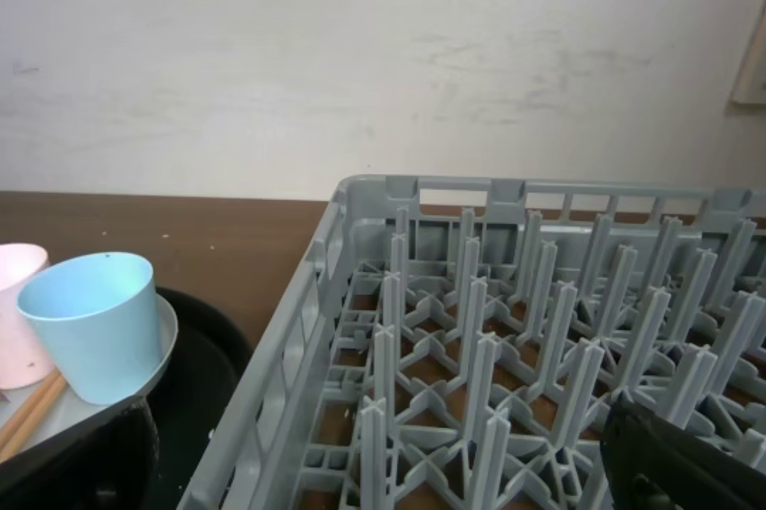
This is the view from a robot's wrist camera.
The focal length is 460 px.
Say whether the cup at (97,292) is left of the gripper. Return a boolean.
true
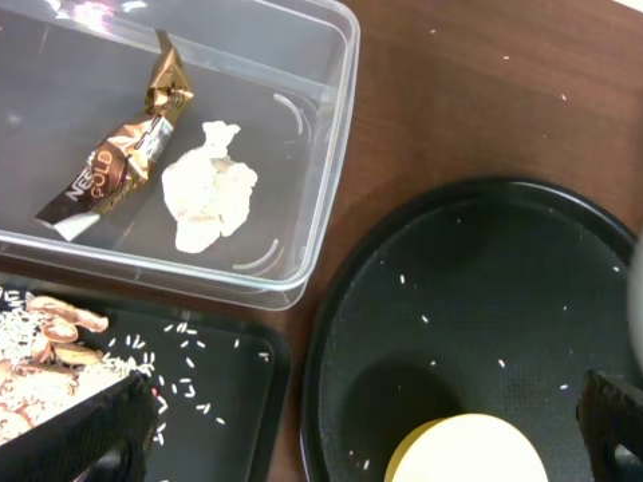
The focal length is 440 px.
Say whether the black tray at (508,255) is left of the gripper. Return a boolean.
false
